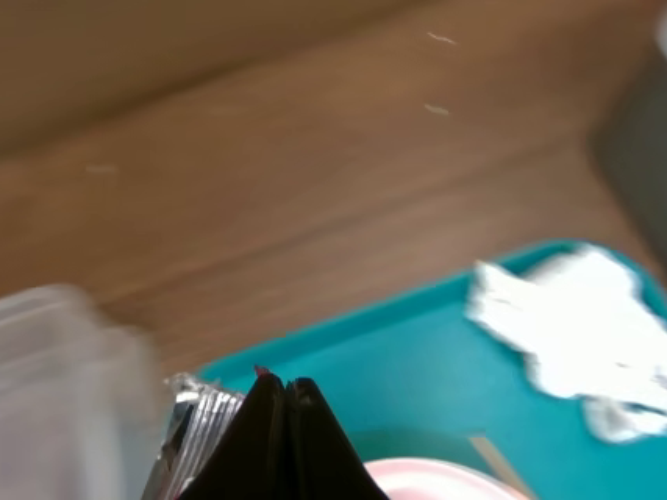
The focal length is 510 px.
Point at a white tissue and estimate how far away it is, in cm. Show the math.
Pixel: (606, 357)
Edges: (542, 390), (638, 296)
Apparent size = sqrt((638 - 542)^2 + (390 - 296)^2) = 134 px
Physical size ≈ 7.2 cm
Depth = focal length * physical size / apparent size = 510 * 7.2 / 134 = 27.4 cm
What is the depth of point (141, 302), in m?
0.369
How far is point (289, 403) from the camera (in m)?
0.081
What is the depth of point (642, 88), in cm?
27.3
